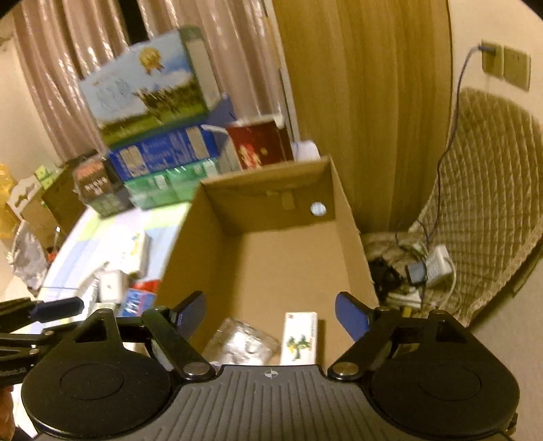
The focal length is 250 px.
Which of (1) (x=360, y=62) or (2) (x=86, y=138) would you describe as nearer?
(1) (x=360, y=62)

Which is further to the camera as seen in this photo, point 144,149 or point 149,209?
point 149,209

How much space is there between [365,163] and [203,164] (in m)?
0.501

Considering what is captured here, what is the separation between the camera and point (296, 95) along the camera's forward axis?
60.2 centimetres

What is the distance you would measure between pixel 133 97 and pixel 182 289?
0.405m

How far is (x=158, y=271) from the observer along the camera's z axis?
0.463 metres

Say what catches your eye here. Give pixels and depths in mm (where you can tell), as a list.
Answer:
- crinkly clear plastic packet (242, 342)
- slim white carton (300, 337): 286 mm
- open corrugated cardboard box (258, 257): 429 mm

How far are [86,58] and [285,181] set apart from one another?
170.7 cm

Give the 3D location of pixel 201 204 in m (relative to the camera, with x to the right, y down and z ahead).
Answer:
(-0.107, -0.047, 0.388)

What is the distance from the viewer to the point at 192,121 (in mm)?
458

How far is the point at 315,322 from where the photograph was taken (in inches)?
11.63

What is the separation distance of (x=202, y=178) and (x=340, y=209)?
0.332 m

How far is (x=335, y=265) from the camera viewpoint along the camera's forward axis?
385 mm

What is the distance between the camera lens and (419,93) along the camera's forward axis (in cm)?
56.3

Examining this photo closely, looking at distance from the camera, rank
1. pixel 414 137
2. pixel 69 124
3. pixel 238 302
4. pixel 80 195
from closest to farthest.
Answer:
pixel 238 302 → pixel 80 195 → pixel 414 137 → pixel 69 124

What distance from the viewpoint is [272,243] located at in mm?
446

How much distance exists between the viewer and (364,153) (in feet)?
2.352

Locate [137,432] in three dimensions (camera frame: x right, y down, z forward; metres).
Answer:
(-0.025, 0.038, 0.033)
